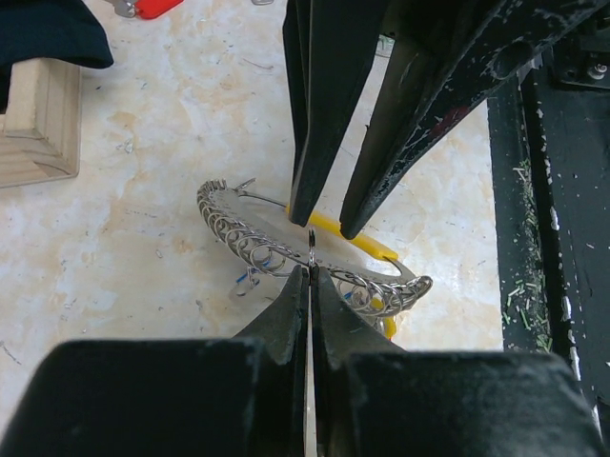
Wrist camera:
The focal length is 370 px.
point (469, 204) camera range = 26 cm.
point (371, 168) or point (219, 336) in front = Point (371, 168).
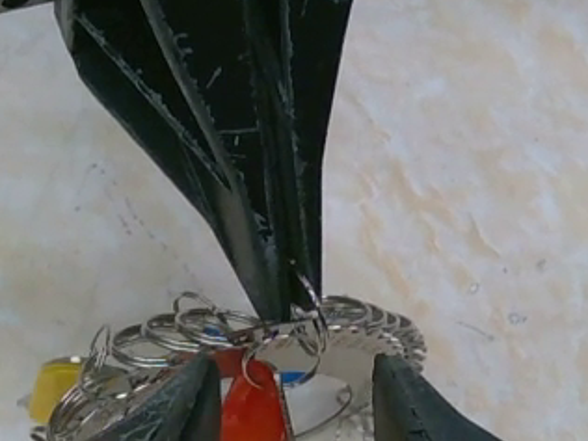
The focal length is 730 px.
point (438, 56) camera range = 41 cm.
point (4, 108) or point (440, 211) in front = Point (4, 108).
